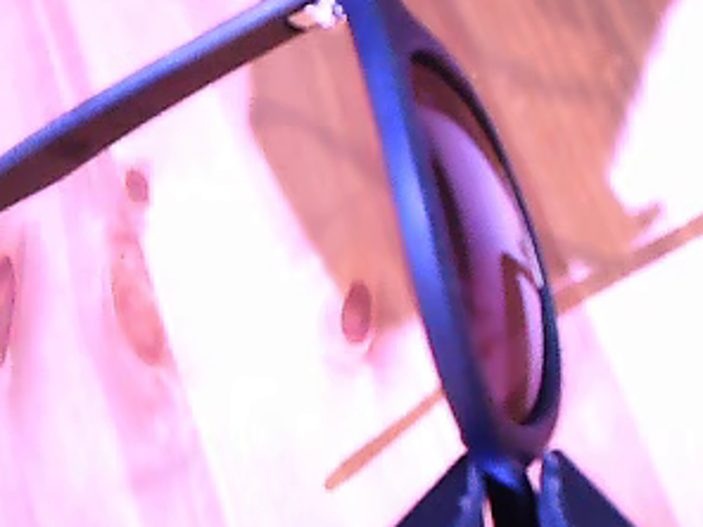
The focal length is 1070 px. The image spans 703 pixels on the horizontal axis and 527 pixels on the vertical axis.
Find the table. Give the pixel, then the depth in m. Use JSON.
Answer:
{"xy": [129, 27], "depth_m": 0.352}

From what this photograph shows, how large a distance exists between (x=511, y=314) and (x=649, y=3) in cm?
11.1

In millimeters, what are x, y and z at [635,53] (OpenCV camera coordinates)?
(61, -45, 226)

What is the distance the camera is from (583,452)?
236mm

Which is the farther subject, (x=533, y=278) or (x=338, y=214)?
(x=338, y=214)

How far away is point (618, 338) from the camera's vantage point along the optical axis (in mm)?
229

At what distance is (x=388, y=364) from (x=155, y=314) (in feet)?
0.318

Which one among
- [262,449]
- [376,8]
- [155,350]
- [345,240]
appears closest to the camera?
[376,8]

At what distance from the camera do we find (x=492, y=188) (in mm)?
150

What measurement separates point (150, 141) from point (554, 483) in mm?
249

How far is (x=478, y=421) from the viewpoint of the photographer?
12.1cm

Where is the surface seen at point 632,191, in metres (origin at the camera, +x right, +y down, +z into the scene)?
(0.061, -0.016, 0.227)

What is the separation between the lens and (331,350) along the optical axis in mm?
291

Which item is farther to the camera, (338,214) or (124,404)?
(124,404)

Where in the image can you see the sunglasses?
(459,217)

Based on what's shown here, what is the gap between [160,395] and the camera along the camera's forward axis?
0.341m

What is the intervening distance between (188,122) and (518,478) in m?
0.232

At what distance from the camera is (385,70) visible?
12.4cm

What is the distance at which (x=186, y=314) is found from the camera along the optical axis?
33.3cm
